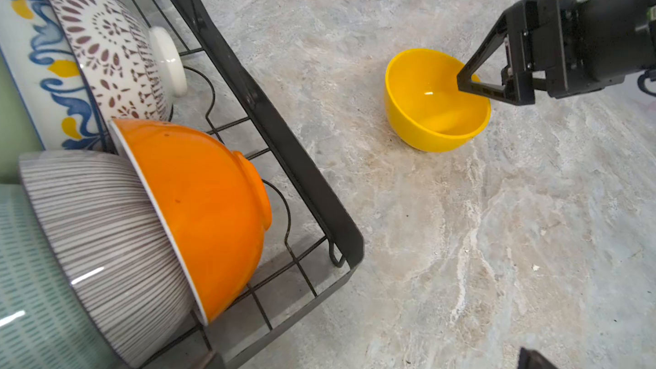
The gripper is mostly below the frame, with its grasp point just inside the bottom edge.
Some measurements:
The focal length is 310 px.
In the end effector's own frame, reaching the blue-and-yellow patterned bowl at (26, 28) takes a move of 174 mm to the left, 87 mm up and 109 mm forward.
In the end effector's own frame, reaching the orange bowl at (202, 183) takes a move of 80 mm to the left, 25 mm up and 67 mm forward.
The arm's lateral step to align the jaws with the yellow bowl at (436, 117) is 71 mm to the right.
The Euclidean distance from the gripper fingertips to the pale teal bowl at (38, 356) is 125 mm.
